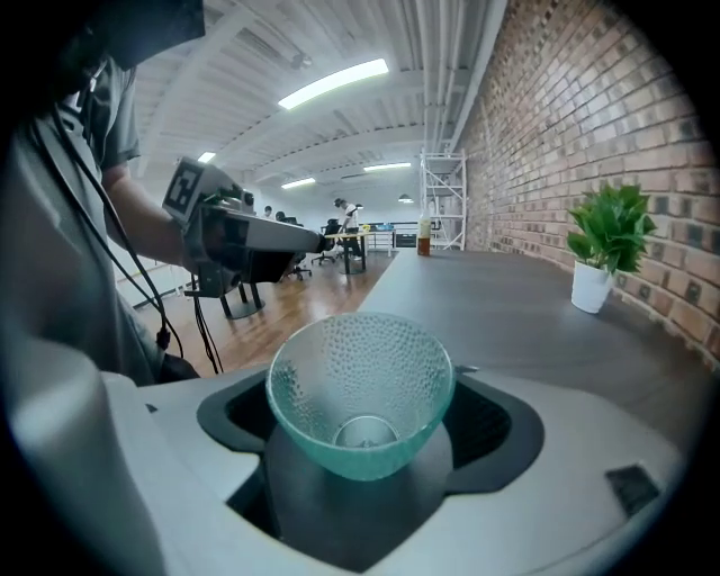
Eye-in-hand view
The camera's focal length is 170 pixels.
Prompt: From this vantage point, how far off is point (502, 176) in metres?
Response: Around 0.98 metres.

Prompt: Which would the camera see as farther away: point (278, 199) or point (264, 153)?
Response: Point (278, 199).

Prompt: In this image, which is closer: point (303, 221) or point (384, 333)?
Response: Point (384, 333).

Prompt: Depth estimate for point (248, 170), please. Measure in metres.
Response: Around 3.91 metres.

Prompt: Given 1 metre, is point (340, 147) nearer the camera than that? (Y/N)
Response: N.

